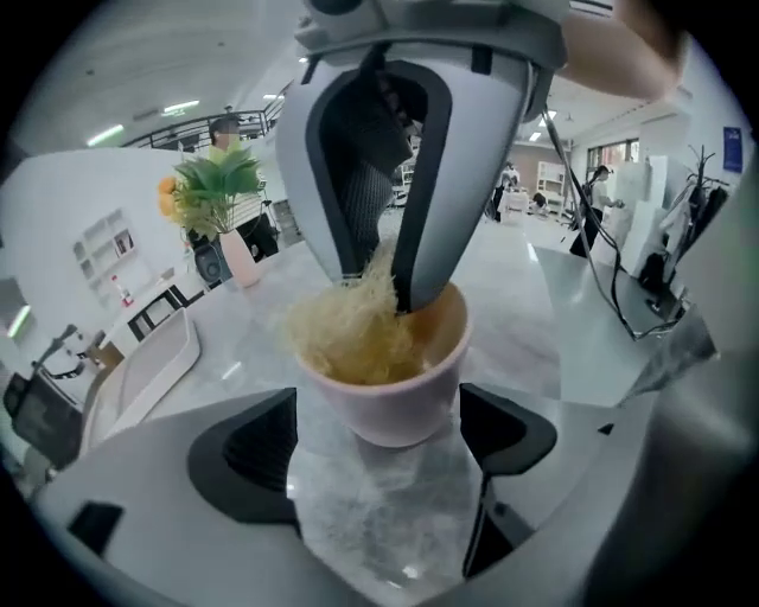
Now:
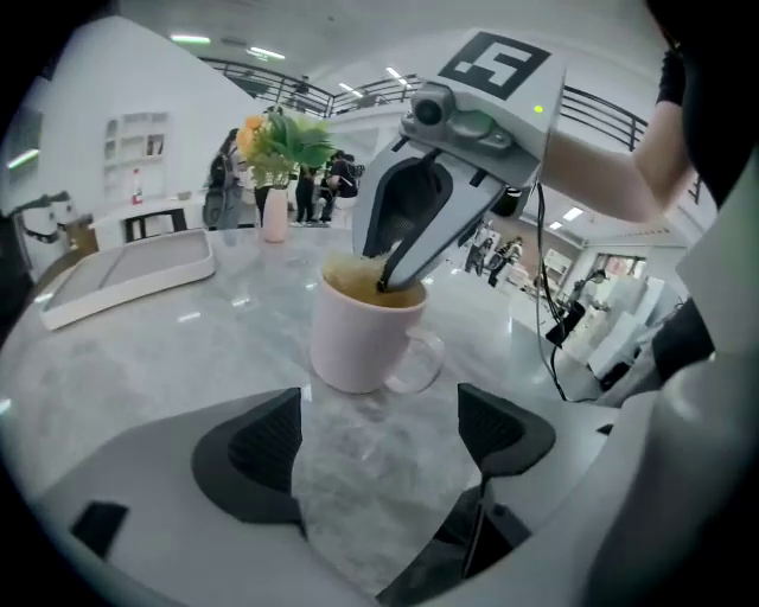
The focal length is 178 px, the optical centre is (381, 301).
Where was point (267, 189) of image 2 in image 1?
[218, 237]
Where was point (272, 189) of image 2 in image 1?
[221, 235]
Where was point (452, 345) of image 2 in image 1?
[480, 333]
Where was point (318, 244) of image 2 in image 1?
[296, 264]
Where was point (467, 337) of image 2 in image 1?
[496, 311]
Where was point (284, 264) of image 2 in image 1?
[263, 308]
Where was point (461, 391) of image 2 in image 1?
on the gripper
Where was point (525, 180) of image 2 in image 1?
moved
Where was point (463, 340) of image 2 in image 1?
[491, 319]
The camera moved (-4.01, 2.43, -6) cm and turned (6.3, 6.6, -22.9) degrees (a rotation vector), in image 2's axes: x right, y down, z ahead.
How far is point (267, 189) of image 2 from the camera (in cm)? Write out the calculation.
In image 1: (218, 237)
Lens distortion: too large to triangulate
Depth ≈ 34.7 cm
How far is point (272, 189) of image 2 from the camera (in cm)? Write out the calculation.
In image 1: (221, 235)
Lens distortion: too large to triangulate
Depth ≈ 33.3 cm
